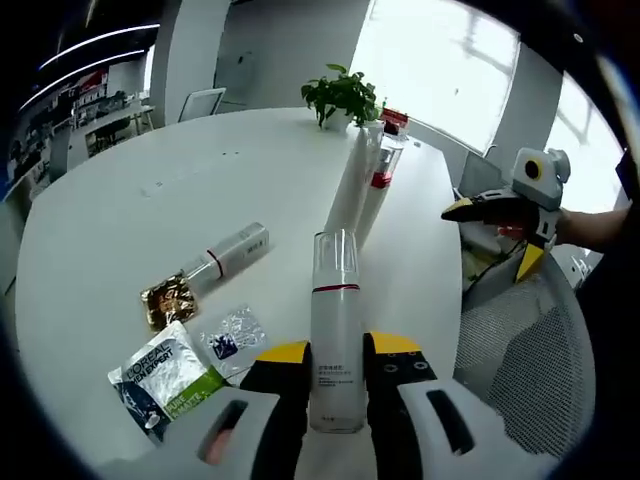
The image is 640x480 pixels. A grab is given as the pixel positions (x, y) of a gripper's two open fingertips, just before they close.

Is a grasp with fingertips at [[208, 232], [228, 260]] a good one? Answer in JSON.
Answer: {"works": false, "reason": "finger_hits_object"}

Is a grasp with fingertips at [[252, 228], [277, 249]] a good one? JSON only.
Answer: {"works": false, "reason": "off_balance"}

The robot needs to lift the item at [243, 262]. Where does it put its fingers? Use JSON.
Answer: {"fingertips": [[207, 246], [244, 281]]}

